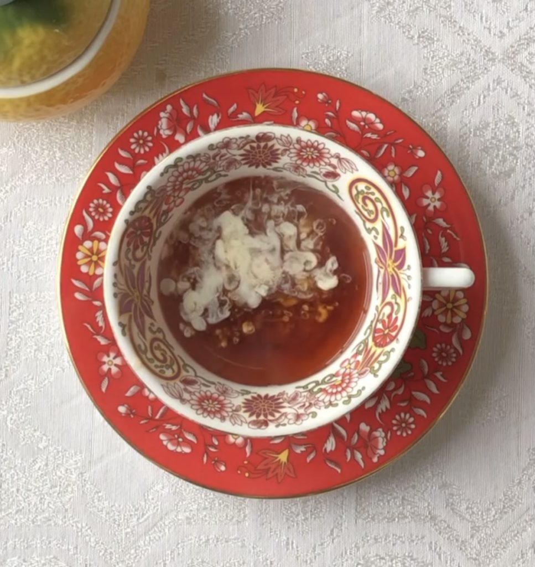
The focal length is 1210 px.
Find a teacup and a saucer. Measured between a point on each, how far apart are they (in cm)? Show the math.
Teacup: pixel (319, 175), depth: about 39.9 cm
Saucer: pixel (406, 382), depth: about 41.1 cm
Difference across the image: about 7.5 cm
Depth difference = 41.1 - 39.9 = 1.2 cm
Total distance = sqrt(difference across the image^2 + depth difference^2) = sqrt(7.5^2 + 1.2^2) = 7.6 cm
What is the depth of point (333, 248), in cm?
41.3
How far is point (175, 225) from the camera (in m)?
0.41
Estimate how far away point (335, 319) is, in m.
0.42
